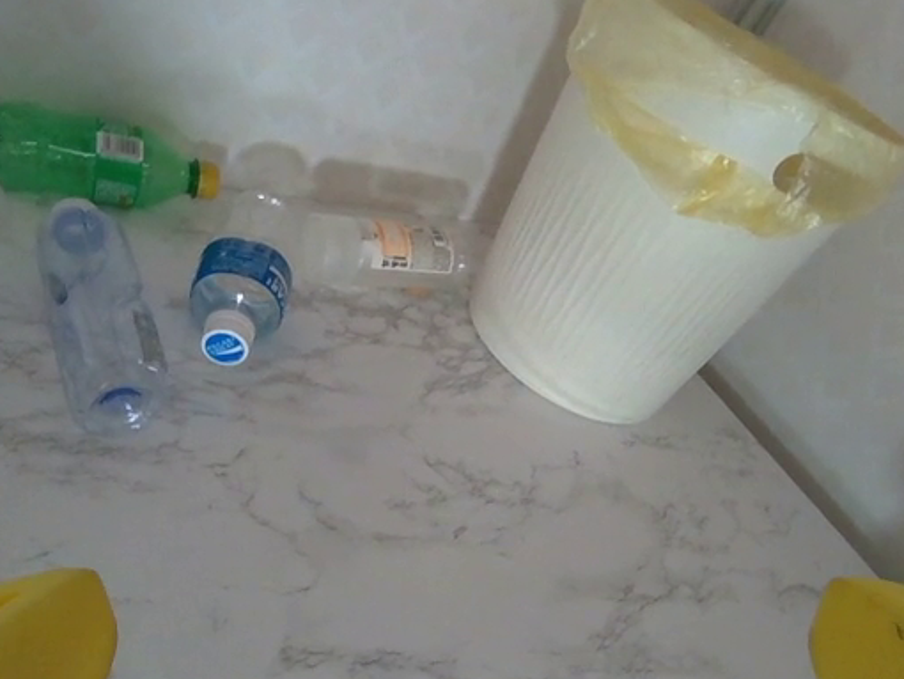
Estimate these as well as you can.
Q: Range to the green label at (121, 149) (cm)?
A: 50.7
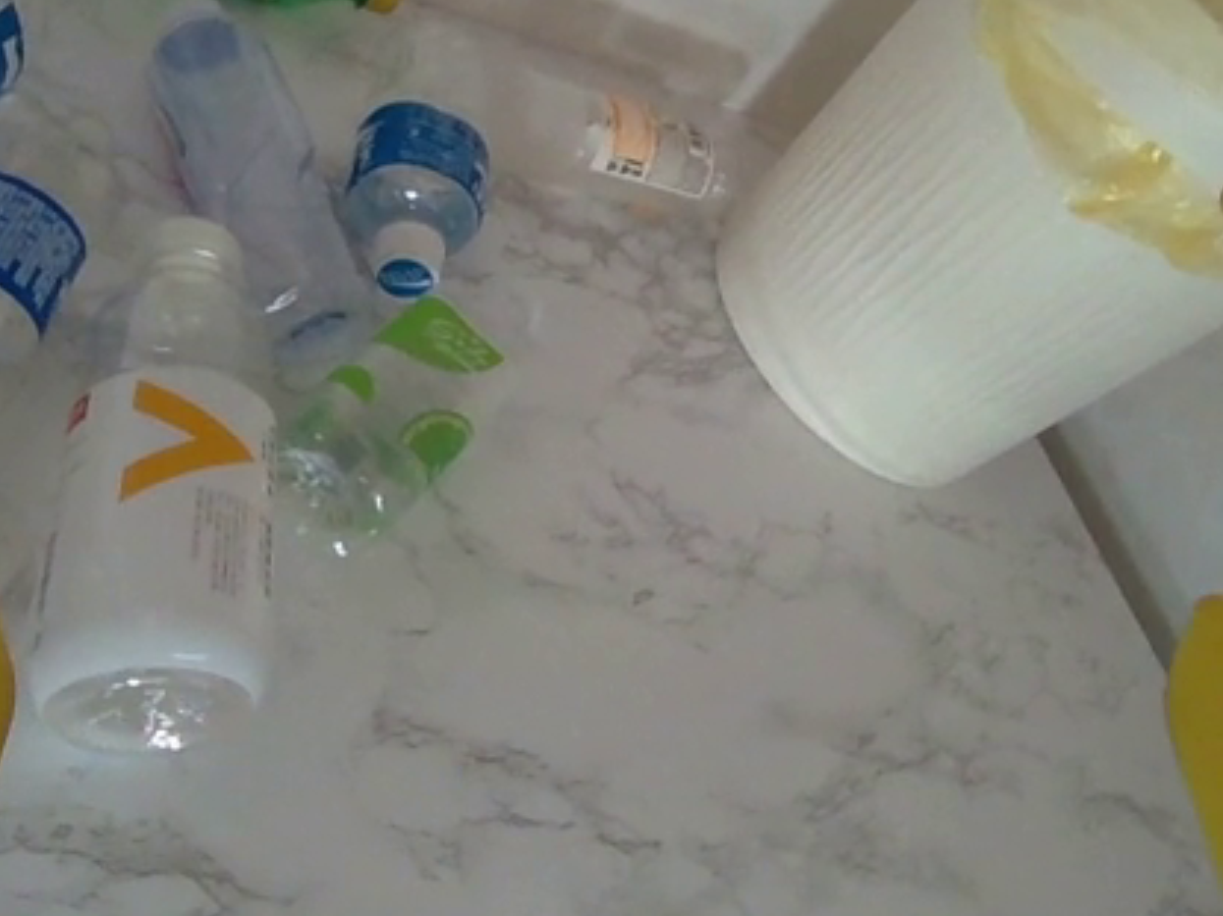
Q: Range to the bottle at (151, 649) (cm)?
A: 30.9
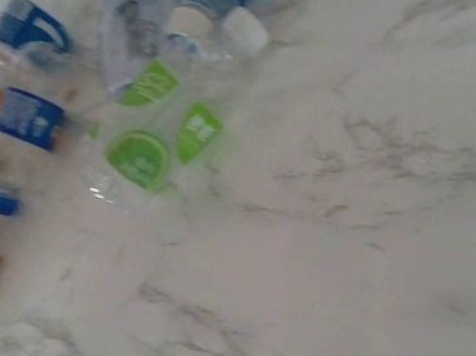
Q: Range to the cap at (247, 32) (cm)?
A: 32.9
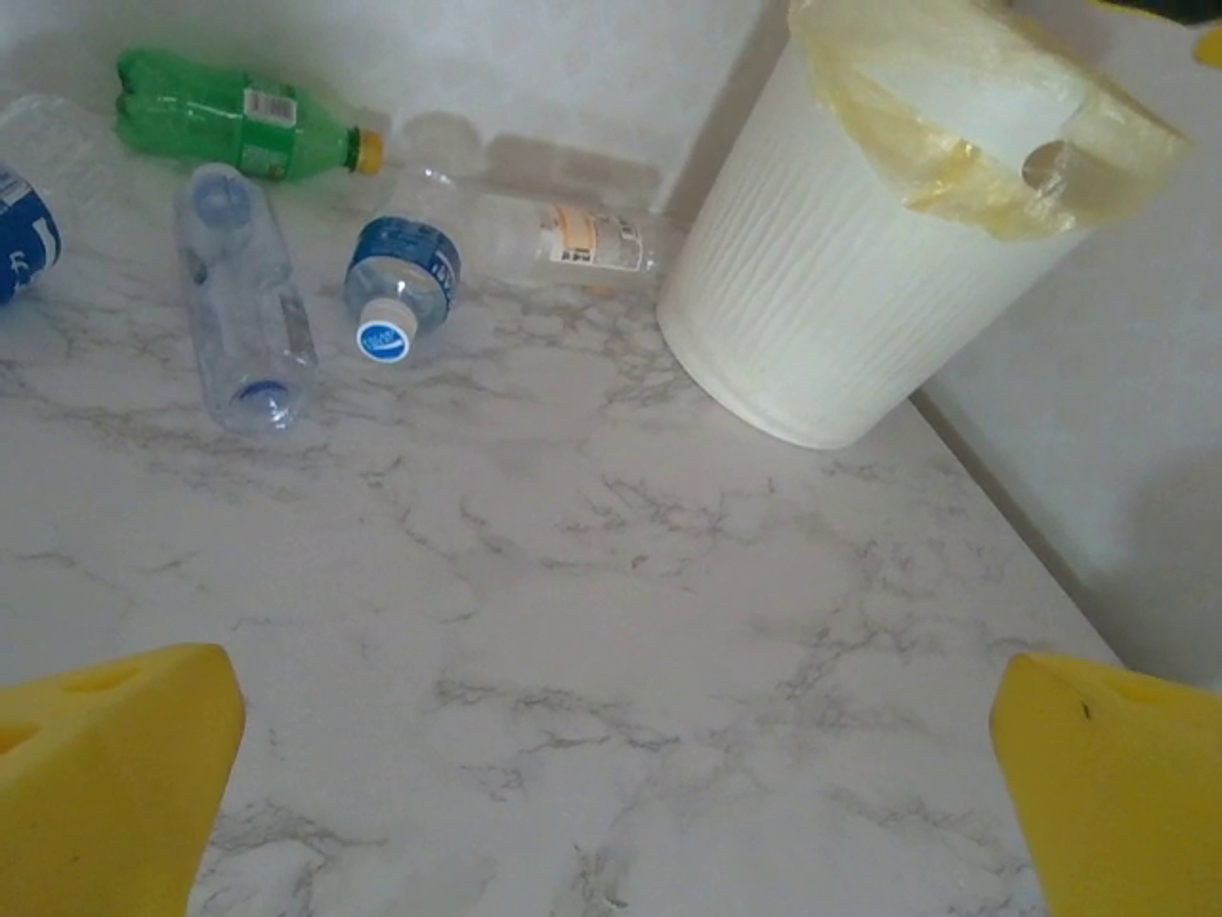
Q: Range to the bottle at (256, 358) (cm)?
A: 35.0
